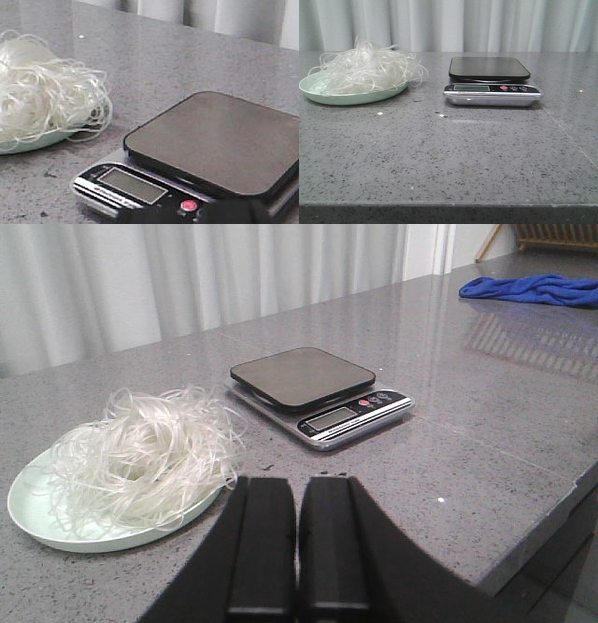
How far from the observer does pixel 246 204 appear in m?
0.109

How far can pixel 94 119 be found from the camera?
1.882 ft

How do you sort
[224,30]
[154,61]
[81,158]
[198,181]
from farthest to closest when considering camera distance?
[224,30], [154,61], [81,158], [198,181]

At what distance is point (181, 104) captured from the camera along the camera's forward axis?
1.782ft

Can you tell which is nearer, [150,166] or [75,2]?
[150,166]

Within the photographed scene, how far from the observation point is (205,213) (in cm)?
10.6

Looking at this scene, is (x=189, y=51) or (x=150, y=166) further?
(x=189, y=51)

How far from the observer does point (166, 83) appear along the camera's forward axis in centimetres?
67.0

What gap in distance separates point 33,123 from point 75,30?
351 mm

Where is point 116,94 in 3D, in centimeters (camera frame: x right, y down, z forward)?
(-3.8, -2.0, 64.2)

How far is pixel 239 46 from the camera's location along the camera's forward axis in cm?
79.1

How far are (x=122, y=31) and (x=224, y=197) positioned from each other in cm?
46.5

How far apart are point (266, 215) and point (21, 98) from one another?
0.428m

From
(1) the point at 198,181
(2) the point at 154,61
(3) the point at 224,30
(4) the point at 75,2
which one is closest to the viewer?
(1) the point at 198,181

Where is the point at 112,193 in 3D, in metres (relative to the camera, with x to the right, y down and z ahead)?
(-0.029, 0.063, 0.437)

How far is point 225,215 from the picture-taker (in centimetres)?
10.5

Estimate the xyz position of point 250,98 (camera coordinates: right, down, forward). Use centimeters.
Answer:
(11.7, -1.6, 64.1)

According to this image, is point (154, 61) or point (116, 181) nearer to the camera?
point (116, 181)

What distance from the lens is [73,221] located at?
441 mm

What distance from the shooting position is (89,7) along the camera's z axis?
3.084 ft

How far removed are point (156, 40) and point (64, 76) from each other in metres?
0.293

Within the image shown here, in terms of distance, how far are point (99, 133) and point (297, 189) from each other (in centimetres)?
20.8

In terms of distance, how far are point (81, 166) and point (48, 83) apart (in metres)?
0.082
